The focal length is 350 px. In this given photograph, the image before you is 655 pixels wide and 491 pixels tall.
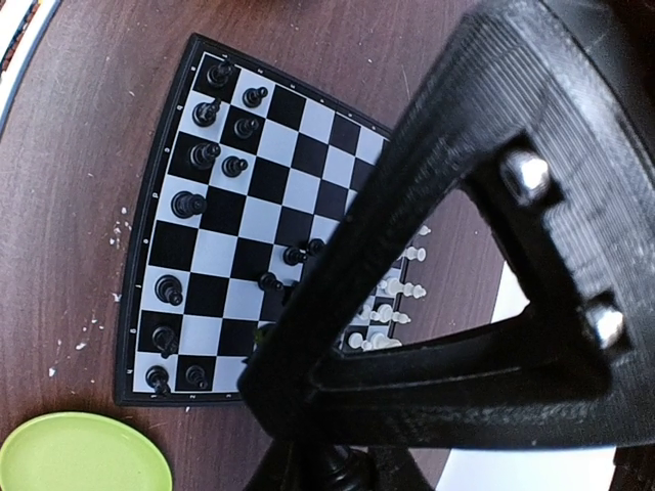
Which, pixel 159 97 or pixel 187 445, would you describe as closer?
pixel 159 97

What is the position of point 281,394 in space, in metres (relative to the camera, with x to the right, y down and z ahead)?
(-0.010, 0.028, 0.061)

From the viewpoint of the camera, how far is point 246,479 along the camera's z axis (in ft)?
0.960

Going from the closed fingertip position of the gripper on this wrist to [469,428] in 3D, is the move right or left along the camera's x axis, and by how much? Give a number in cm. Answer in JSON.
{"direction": "right", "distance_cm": 1.9}

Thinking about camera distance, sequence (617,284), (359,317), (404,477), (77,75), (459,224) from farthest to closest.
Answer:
(459,224), (359,317), (77,75), (404,477), (617,284)

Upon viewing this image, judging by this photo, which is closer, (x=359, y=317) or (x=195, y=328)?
(x=195, y=328)

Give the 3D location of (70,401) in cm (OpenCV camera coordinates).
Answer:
(-19.7, 11.9, 19.0)

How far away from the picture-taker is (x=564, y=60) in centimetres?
2.7

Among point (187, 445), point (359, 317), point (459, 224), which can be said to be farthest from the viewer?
point (459, 224)

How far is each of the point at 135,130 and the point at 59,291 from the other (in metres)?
0.124

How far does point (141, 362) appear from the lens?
8.40 inches

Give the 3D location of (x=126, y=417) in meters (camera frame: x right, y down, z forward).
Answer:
(-0.164, 0.139, 0.219)

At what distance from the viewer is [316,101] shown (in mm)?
284

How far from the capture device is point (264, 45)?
0.859 feet

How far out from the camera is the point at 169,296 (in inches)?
8.56

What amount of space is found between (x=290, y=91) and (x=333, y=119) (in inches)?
1.92

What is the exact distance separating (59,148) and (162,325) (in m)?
0.143

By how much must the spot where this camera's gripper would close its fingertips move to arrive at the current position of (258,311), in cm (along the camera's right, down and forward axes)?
(-6.1, 0.0, 17.8)

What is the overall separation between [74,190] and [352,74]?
0.274 m

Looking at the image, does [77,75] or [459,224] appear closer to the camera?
[77,75]

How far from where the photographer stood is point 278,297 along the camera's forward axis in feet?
0.918

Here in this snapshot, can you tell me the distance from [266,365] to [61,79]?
245mm

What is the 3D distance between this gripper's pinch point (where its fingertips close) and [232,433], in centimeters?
24.4

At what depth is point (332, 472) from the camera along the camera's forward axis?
0.066m

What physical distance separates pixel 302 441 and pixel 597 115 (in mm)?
72

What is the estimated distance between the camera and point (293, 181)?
0.911ft

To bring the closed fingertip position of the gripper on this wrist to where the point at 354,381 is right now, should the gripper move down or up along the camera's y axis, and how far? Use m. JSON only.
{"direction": "up", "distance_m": 0.029}
